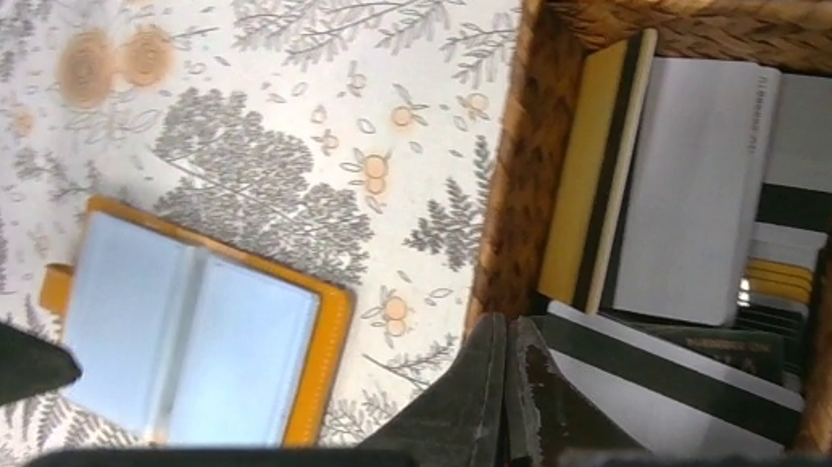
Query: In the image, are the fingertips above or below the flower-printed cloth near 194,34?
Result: Below.
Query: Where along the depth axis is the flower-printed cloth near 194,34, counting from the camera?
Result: 32.7 cm.
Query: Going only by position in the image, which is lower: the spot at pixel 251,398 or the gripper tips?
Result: The spot at pixel 251,398.
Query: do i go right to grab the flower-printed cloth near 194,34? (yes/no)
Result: No.
